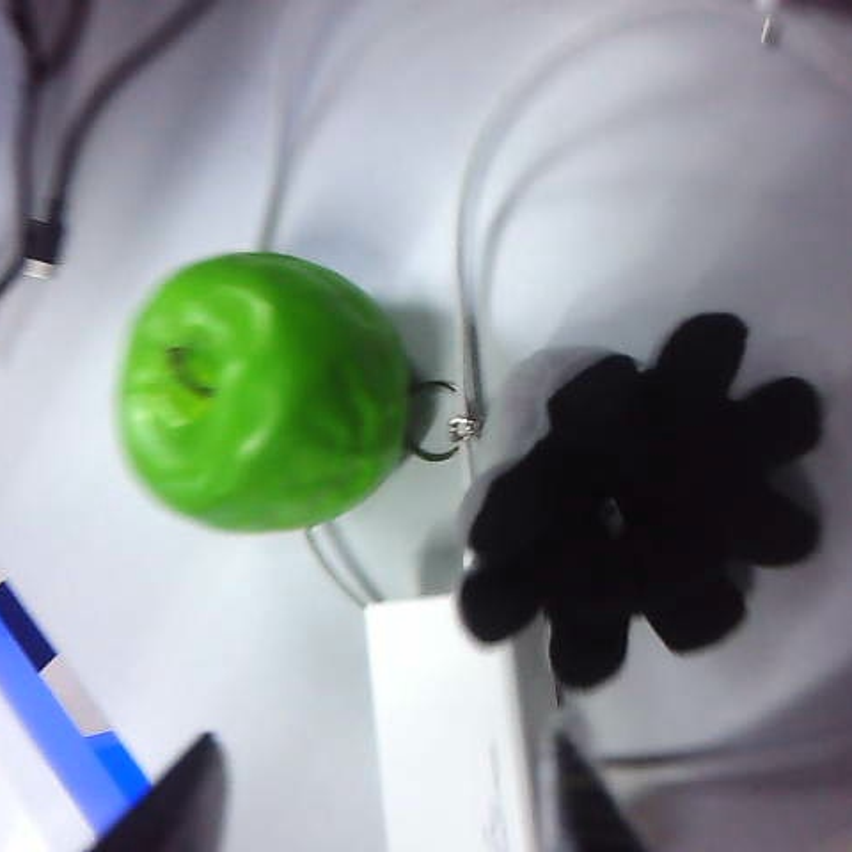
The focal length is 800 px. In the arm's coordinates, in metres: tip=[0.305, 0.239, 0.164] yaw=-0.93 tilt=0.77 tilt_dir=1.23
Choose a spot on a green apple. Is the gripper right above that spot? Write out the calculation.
Green apple: at (265, 373)
Spot straight below the gripper: (631, 619)
Error right in the image ≈ -0.080 m
Error up in the image ≈ 0.055 m
Image right, in the arm's axes = (cos(yaw), sin(yaw)) = (cos(-0.93), sin(-0.93)) = (0.598, -0.802)
Image up, in the arm's axes = (-sin(yaw), cos(yaw)) = (0.802, 0.598)
Move = error right × image right + error up × image up = -0.080 × (0.598, -0.802) + 0.055 × (0.802, 0.598) = (-0.004, 0.097) m
Target = tip + move = (0.305, 0.239) + (-0.004, 0.097) = (0.301, 0.336) m
Distance to move = √((-0.004)² + 0.097²) = 0.097 m
Lined up (within 0.02 m)? 0.097 ≥ 0.02, so no
